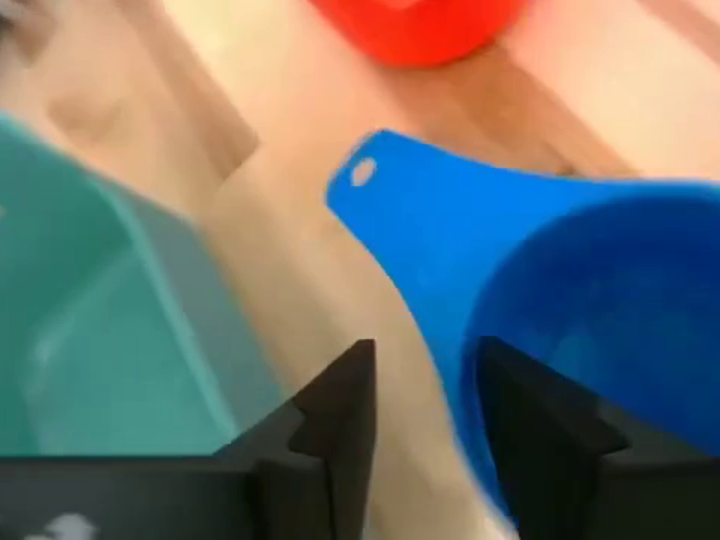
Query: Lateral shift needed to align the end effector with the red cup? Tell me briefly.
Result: Should be 0.001 metres left.
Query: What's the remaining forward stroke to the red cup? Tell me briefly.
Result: 0.068 metres ahead.
